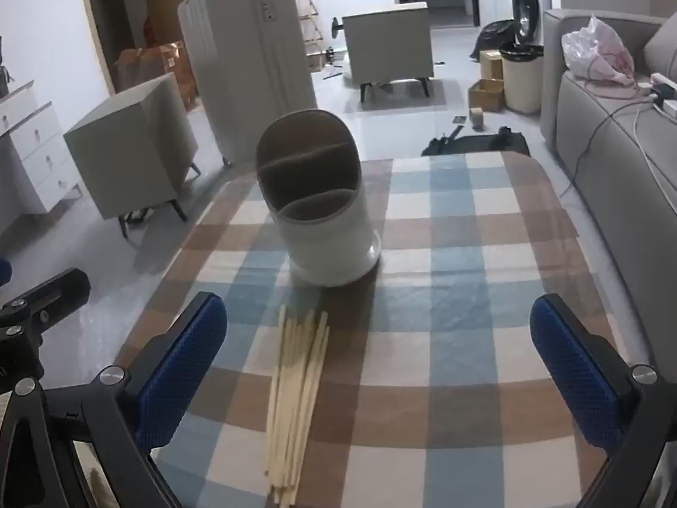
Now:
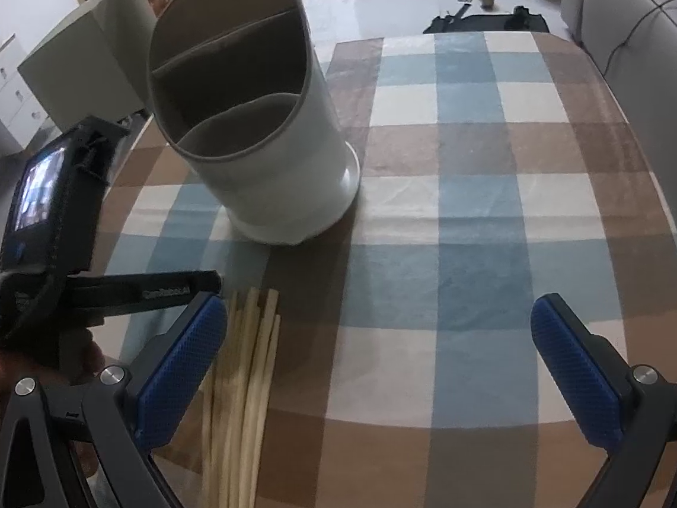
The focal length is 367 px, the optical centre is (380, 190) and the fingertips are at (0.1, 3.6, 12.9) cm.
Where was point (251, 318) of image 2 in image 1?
[309, 329]
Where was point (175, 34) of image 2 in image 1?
[272, 146]
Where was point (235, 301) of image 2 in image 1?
[296, 319]
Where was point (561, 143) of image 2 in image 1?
[514, 225]
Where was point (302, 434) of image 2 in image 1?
[344, 395]
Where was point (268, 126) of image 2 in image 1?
[334, 208]
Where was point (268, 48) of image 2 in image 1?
[332, 162]
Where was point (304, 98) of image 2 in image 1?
[357, 193]
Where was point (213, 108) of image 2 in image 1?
[295, 195]
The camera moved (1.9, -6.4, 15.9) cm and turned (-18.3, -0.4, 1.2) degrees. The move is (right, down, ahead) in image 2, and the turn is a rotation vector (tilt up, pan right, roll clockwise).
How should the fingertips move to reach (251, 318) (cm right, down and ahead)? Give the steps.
Same point in image 1: (309, 329)
Lens distortion: noticeable, but triangulation still works here
Without the rotation = (309, 329) rotated by (18.3, 0.4, -1.2) degrees = (318, 207)
Parallax in y = 207 - 318 = -111 px
Pixels from centre = 207 - 190 = 17 px
Depth = (focal length * move down - pixels from centre * move ahead) / parallax = (367 * (-6.4) - 17 * 15.9) / (-111) = (-2348.8 - 270.3) / (-111) = -2619.1 / (-111) = 23.6 cm
Right of the camera ≈ -9.2 cm
Down from the camera ≈ 9.0 cm
Offset = (right, down, depth) - fingertips = (-9.2, 9.0, 23.6) - (0.1, 3.6, 12.9) = (-9.3, 5.4, 10.7) cm
Is that point where the fingertips would close? no
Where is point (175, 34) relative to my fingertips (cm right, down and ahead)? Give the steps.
Same point in image 1: (272, 146)
Lens distortion: too large to triangulate
Estimated depth ≈ 20.4 cm
Right of the camera ≈ -14.0 cm
Down from the camera ≈ -10.6 cm
Offset = (right, down, depth) - fingertips = (-14.0, -10.6, 20.4) - (0.1, 3.6, 12.9) = (-14.1, -14.2, 7.5) cm
Is that point where the fingertips would close? no
